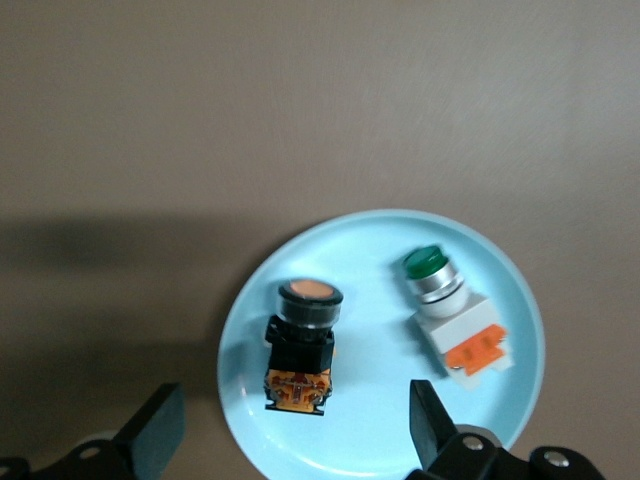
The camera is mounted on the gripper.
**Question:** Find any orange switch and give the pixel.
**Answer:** (303, 345)

